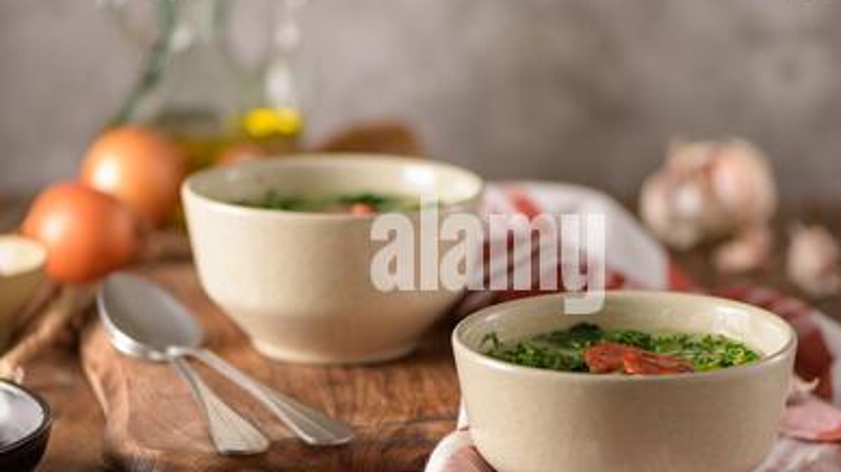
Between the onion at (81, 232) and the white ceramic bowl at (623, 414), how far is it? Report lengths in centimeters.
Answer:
~42.1 cm.
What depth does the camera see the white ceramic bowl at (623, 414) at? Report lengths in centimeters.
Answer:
~88.8 cm.
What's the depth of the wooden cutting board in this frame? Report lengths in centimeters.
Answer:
~99.6 cm.
